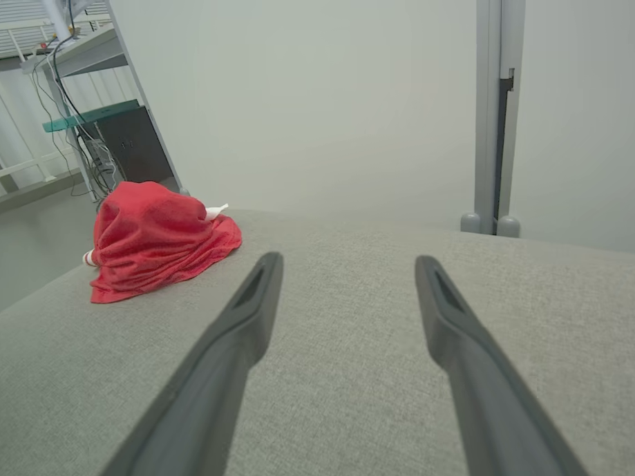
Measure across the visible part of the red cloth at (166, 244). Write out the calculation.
Actual span ≈ 10.6 cm
Edge pixels: (166, 188), (166, 285)
Span in the image = 285 - 188 = 97 px
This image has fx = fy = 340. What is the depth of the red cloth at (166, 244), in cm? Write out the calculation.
Depth = focal length * actual span / span in the image = 340 * 10.6 / 97 = 37.2 cm
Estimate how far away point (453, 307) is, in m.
0.09
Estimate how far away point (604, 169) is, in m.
0.53
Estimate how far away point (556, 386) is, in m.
0.20
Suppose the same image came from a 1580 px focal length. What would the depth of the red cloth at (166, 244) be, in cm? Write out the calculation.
Depth = focal length * actual span / span in the image = 1580 * 10.6 / 97 = 172.7 cm
